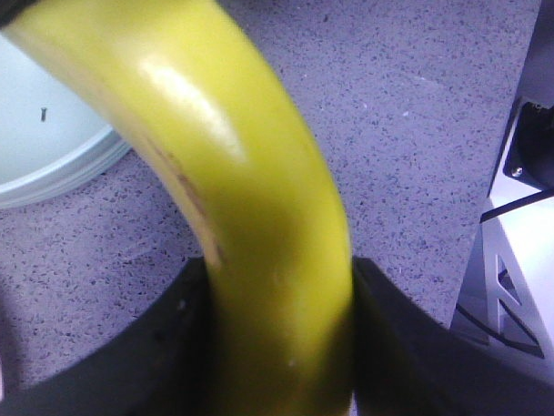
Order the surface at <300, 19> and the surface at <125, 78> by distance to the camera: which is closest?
The surface at <125, 78>
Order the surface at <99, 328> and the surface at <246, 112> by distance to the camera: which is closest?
The surface at <246, 112>
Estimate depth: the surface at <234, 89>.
8.2 cm
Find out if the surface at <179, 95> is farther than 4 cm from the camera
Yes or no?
Yes
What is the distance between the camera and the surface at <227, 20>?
8.5 cm
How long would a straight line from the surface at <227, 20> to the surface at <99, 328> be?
22.3 cm
